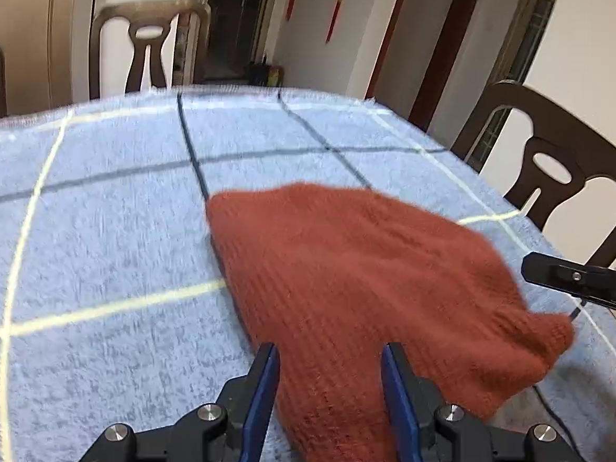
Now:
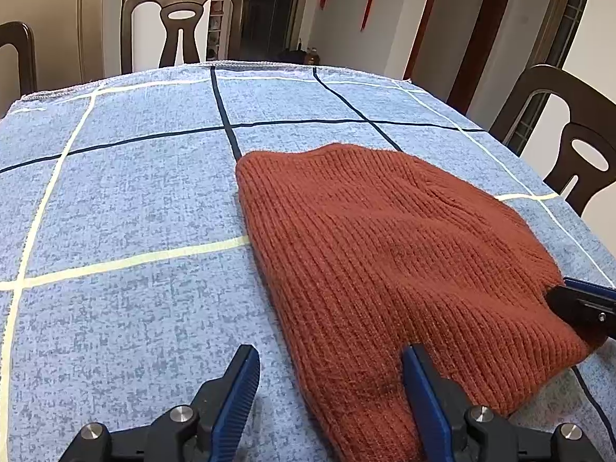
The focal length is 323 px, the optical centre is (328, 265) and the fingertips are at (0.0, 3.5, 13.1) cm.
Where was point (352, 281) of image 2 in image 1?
[321, 322]
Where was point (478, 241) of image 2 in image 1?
[437, 275]
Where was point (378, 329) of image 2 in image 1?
[347, 367]
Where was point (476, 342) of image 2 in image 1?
[438, 373]
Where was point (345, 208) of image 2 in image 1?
[311, 249]
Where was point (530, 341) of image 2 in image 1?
[488, 367]
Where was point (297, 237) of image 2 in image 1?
[268, 279]
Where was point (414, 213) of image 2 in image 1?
[375, 252]
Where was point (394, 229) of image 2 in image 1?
[357, 268]
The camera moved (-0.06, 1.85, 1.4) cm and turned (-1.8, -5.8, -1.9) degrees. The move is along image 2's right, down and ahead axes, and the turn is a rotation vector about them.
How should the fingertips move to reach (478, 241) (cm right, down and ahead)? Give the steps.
Same point in image 1: (437, 275)
Lens distortion: too large to triangulate
Depth by eye ≈ 17.1 cm
Right of the camera ≈ 8.6 cm
Down from the camera ≈ -1.4 cm
From the fingertips = (right, down, depth) − fingertips = (8.6, -1.4, 17.1) − (0.0, 3.5, 13.1) = (8.6, -4.9, 4.0) cm
Between the fingers? no
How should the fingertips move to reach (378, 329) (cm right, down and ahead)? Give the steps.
Same point in image 1: (347, 367)
Lens distortion: too large to triangulate
Depth by eye ≈ 12.3 cm
Right of the camera = (x − centre x) × depth ÷ focal length = (378 − 328) × 12.3 ÷ 323 = 1.9 cm
Down from the camera = (y − centre y) × depth ÷ focal length = (329 − 265) × 12.3 ÷ 323 = 2.4 cm
From the fingertips = (right, down, depth) − fingertips = (1.9, 2.4, 12.3) − (0.0, 3.5, 13.1) = (1.9, -1.1, -0.8) cm
Between the fingers? maybe
